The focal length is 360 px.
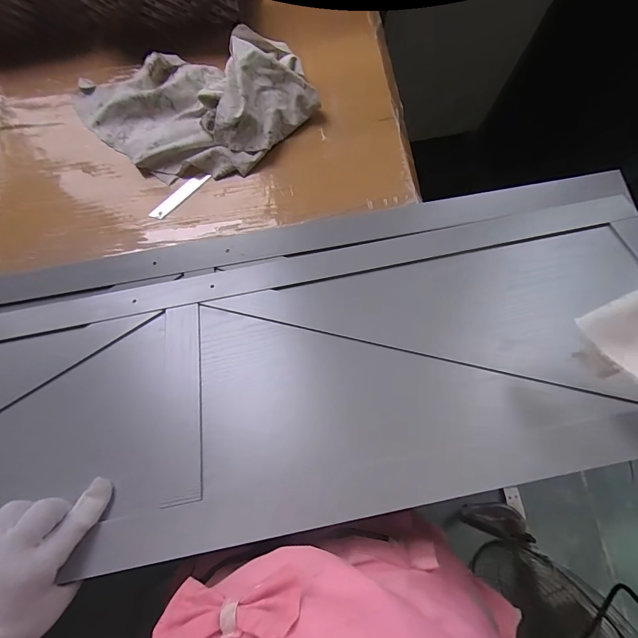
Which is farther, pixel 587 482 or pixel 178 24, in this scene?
pixel 587 482

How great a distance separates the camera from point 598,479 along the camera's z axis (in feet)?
3.91

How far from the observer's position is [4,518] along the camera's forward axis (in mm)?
287

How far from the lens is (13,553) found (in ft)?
0.91

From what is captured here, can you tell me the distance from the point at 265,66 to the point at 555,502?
4.645ft

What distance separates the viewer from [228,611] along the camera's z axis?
0.730 feet

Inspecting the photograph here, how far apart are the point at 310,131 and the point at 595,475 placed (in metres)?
1.38

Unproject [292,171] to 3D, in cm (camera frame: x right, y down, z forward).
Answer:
(-3.9, -21.8, 53.5)

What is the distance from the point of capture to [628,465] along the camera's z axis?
3.876ft

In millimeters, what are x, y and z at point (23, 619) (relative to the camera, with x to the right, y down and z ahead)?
(-223, 227, 273)

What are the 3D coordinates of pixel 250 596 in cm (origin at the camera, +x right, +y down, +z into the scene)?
(-4.3, 17.4, 22.7)

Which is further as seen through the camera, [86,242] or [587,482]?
[587,482]

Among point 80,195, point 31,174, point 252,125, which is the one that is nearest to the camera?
point 252,125

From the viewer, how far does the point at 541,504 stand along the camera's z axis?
1151mm

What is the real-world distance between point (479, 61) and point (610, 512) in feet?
4.76

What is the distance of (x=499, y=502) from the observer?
45.05 inches

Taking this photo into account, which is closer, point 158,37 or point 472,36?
point 158,37

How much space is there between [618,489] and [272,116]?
1.50 metres

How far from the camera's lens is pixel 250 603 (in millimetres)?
225

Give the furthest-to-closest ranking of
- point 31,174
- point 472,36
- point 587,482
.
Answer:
point 587,482
point 472,36
point 31,174

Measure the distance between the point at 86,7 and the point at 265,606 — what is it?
0.79 m

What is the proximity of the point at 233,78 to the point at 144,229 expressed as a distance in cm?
24.6

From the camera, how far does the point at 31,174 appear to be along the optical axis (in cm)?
57.7
